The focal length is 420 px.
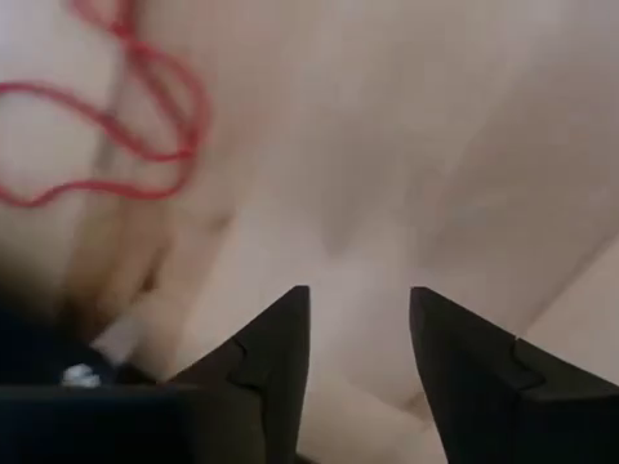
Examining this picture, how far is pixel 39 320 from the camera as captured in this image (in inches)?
6.23

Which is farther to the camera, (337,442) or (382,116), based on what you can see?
(337,442)

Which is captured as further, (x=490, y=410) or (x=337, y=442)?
(x=337, y=442)

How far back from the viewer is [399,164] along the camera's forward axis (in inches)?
4.16

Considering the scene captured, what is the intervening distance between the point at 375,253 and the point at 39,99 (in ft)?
0.347

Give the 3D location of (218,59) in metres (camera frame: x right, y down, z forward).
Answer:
(-0.023, -0.043, 0.106)

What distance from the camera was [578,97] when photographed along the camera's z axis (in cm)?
9.1

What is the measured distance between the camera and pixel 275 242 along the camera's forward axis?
0.123 m

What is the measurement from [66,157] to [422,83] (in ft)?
0.343

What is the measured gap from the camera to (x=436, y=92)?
97 millimetres

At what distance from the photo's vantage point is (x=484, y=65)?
0.093 meters

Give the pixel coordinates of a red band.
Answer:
[89, 129]

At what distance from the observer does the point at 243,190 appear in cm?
11.8

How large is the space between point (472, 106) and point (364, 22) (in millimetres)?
32

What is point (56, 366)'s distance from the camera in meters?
0.132

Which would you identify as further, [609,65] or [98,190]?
[98,190]

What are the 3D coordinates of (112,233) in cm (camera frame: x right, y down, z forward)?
(-6.2, 0.1, 13.5)

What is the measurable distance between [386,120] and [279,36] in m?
0.033
